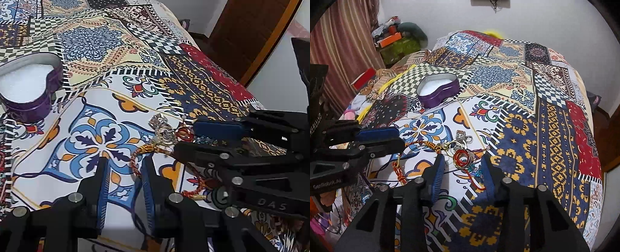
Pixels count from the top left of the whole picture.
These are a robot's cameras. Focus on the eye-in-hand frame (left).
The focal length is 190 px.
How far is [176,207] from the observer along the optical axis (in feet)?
0.248

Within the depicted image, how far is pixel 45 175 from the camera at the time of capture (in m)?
0.129

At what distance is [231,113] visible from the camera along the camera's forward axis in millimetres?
255

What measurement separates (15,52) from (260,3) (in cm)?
203.9

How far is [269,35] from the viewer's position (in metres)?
1.342

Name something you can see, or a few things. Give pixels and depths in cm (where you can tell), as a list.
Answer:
- red-gold bracelet (141, 154)
- heart-shaped tin (28, 86): 17.8 cm

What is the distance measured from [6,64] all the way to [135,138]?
203mm

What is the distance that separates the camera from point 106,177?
0.102 meters

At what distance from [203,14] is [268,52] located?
1153 mm

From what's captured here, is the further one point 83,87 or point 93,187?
point 83,87

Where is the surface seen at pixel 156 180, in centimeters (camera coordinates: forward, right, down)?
(9.9, 0.1, 3.0)

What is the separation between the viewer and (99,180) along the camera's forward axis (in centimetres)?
9.1

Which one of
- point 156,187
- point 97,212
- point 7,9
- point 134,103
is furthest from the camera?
point 7,9

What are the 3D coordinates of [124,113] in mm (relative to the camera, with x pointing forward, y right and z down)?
(189, -32, -13)

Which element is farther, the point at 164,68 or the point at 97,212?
the point at 164,68

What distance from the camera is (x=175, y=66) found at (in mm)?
325

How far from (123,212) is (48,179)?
0.066 metres

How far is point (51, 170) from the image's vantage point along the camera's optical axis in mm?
132
